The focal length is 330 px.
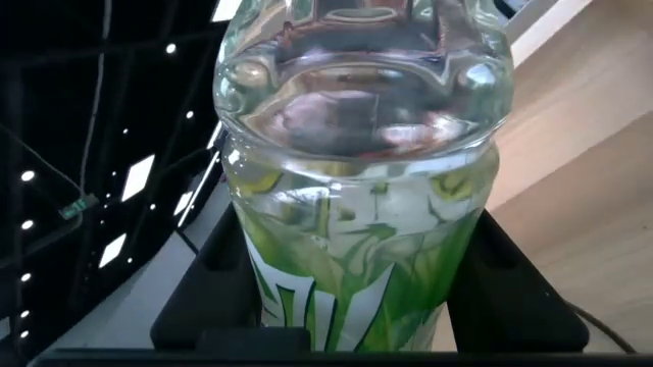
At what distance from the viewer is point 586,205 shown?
0.356m

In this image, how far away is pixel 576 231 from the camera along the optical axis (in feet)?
1.122

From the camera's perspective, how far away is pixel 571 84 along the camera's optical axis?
363 millimetres

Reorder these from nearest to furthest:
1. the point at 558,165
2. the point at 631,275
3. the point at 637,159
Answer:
the point at 631,275
the point at 637,159
the point at 558,165

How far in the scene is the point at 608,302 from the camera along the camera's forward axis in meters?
0.264

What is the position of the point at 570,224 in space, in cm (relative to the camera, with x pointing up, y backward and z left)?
(-4.2, -35.6, -26.2)

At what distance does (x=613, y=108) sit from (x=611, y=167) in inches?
2.50

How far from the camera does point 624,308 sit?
251mm

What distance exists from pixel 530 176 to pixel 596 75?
0.134 meters

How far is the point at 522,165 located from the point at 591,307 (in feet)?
0.668

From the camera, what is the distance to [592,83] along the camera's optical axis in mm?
355

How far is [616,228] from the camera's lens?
30.5 centimetres

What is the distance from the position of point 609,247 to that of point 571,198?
98 millimetres

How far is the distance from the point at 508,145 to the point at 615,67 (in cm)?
12.6

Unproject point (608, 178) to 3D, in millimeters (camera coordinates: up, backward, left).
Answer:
(6, -357, -303)

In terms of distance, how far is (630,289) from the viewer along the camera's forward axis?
25.9cm

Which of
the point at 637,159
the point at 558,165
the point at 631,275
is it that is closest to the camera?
the point at 631,275

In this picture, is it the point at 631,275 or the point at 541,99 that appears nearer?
the point at 631,275

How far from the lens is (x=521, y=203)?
0.452m

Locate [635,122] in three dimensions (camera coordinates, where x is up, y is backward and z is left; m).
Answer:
(0.066, -0.359, -0.332)

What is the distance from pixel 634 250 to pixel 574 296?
5.9cm

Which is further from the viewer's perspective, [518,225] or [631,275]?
[518,225]
